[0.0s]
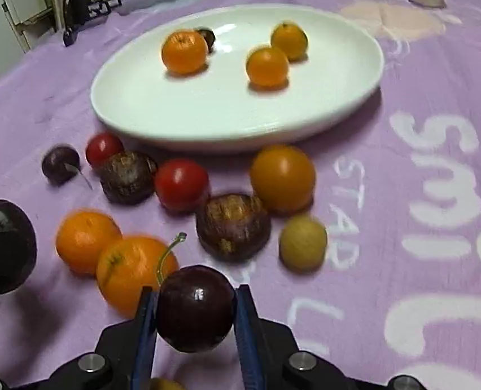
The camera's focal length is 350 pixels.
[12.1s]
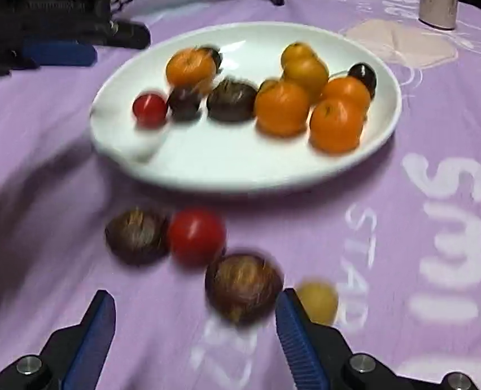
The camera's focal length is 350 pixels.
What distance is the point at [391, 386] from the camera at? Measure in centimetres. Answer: 6.9
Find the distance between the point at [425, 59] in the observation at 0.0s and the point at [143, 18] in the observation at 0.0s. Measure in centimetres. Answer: 45.7
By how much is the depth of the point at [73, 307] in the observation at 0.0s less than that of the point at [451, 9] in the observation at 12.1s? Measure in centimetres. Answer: 24.2
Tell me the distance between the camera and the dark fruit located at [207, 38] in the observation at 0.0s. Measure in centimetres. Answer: 33.2
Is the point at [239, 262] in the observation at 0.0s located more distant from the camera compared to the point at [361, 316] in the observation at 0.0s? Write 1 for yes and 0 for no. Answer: 1
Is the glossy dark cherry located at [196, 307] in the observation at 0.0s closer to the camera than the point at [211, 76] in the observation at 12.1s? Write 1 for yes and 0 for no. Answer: 1
